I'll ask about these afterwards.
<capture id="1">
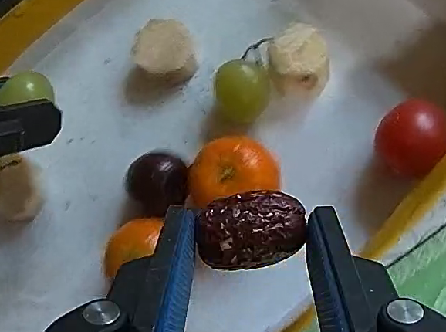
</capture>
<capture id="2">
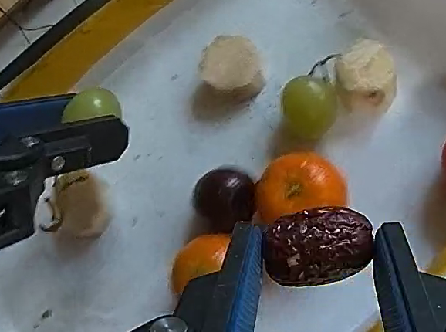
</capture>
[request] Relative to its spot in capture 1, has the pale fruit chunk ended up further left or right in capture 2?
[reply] right
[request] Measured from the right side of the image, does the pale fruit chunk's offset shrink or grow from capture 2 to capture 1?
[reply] grow
